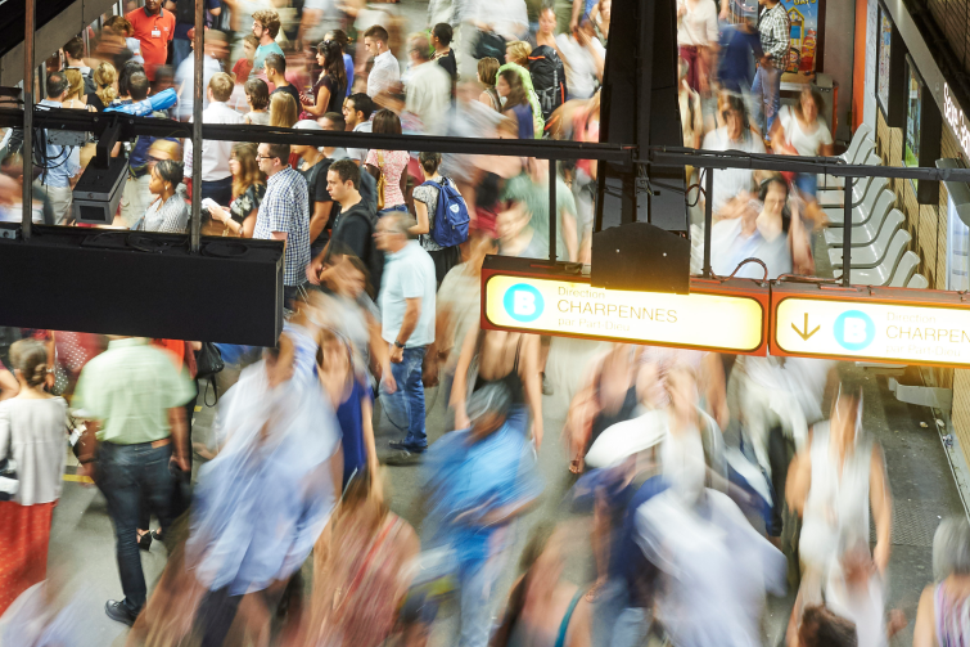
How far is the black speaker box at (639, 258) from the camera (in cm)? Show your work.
Opposite edges: (591, 258), (690, 258)
Physical span ≈ 37.6 cm
Span in pixels = 690 - 591 = 99 px
Focal length ≈ 1340 px
Depth = focal length * physical span / span in pixels = 1340 * 37.6 / 99 = 508.9 cm
